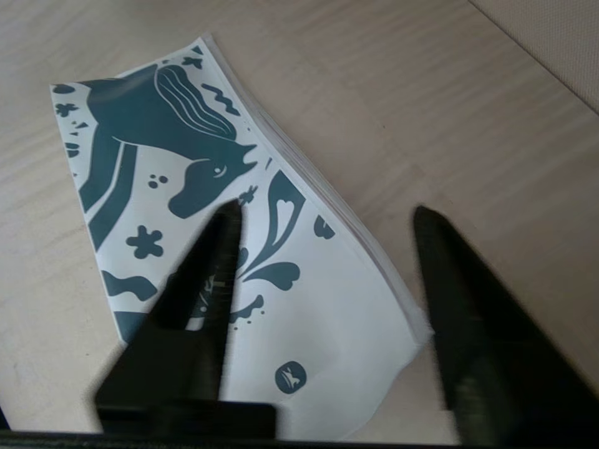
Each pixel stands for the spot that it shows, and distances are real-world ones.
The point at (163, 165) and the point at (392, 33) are 15 centimeters apart.
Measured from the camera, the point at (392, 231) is 19 centimeters away.
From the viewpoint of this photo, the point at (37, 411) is 19 centimeters away.
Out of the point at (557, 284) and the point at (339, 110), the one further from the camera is the point at (339, 110).
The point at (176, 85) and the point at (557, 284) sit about 22 centimeters from each other.
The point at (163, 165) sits 22 centimeters from the camera.
